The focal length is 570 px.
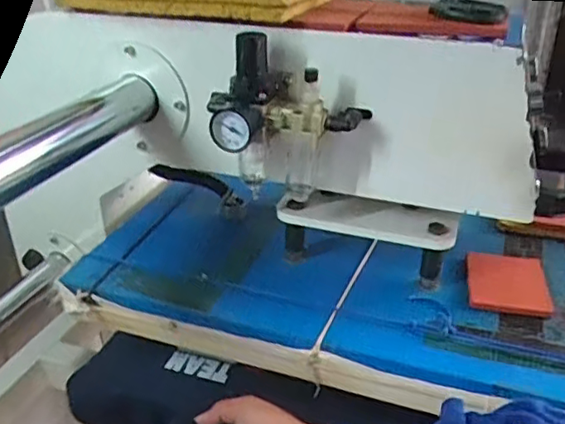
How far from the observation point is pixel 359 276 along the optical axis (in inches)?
23.47

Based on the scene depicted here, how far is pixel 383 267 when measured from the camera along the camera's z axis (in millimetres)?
603

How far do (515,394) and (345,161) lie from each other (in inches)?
9.98

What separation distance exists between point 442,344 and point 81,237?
1.604 feet

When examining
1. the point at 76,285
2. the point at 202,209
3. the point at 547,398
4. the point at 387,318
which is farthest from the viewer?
the point at 202,209

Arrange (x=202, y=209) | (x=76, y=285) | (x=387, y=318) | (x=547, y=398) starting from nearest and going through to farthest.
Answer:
(x=547, y=398) → (x=387, y=318) → (x=76, y=285) → (x=202, y=209)

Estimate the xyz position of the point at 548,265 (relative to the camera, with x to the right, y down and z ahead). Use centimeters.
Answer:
(29.6, 5.9, 63.9)

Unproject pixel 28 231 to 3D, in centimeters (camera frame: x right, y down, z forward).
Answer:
(-34.7, 2.7, 78.3)

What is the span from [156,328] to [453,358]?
11.70 inches

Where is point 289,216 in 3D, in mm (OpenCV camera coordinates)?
(8, 5, 611)

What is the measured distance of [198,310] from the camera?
0.58m

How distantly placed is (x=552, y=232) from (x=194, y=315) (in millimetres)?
433

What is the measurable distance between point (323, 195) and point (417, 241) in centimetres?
10.5

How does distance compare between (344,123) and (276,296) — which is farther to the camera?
(276,296)

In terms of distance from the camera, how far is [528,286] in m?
0.58

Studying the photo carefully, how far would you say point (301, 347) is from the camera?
1.758ft

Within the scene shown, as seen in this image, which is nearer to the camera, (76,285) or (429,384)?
(429,384)

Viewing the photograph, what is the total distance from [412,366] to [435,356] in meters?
0.02

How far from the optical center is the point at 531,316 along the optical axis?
561mm

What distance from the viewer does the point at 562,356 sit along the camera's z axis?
514 mm

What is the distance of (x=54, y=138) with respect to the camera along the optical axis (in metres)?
0.66

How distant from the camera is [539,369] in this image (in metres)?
0.50

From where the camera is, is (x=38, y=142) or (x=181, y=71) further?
(x=38, y=142)
